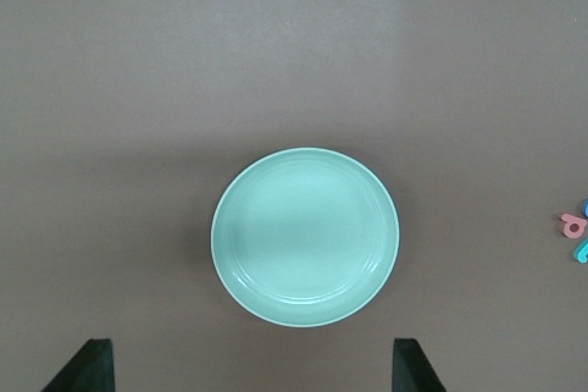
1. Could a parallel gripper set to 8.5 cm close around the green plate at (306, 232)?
no
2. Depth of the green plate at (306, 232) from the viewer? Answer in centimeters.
51.8 cm
